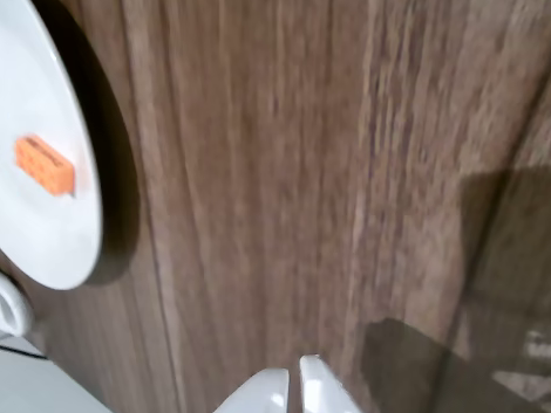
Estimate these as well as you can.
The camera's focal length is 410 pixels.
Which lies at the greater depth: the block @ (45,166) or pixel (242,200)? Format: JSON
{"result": "block @ (45,166)"}
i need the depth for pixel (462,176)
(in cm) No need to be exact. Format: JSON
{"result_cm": 11}
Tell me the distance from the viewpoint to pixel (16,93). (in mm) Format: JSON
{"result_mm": 229}
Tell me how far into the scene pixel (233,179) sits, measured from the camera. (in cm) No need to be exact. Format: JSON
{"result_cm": 16}
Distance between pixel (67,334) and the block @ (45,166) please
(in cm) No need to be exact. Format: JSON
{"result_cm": 19}
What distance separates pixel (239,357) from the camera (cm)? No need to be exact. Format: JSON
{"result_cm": 20}
